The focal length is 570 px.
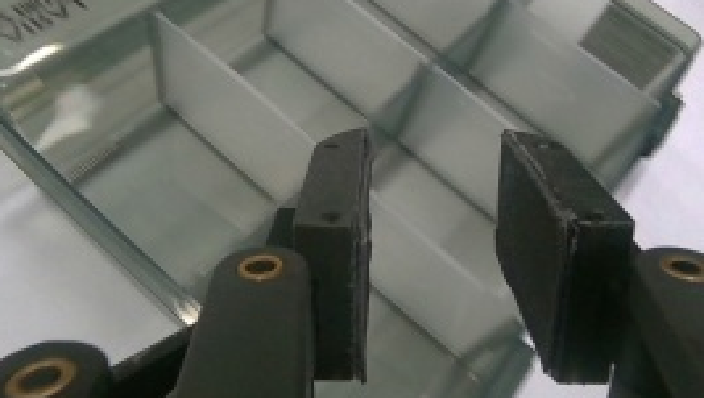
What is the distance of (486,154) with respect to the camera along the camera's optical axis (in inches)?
7.16

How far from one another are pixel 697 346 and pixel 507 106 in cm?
17.8

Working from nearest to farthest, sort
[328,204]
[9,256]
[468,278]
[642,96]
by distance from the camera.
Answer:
[328,204], [468,278], [9,256], [642,96]

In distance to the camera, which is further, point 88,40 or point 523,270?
point 88,40

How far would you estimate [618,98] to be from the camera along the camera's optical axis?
0.192m

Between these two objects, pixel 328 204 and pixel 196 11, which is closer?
pixel 328 204

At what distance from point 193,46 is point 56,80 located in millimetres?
35

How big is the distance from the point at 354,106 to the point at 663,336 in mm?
158

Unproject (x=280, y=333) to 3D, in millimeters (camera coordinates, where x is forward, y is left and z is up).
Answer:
(62, 8, -14)

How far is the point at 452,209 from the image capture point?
0.651 ft

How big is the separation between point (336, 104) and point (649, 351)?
15.6cm

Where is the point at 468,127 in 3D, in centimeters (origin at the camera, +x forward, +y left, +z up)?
(17.9, -3.7, 2.3)

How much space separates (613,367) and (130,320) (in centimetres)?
12.7

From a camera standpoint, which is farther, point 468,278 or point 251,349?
point 468,278

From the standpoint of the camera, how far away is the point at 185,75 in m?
0.169

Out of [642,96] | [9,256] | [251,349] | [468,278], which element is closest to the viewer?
[251,349]

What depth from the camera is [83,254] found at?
0.166 m

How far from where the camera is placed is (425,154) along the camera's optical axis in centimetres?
20.0

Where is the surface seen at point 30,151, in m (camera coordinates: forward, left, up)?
(0.136, 0.075, 0.011)

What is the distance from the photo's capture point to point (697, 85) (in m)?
0.263

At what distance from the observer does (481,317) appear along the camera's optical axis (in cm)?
14.8

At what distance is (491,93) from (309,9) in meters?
0.082

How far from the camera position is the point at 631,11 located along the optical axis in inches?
8.56
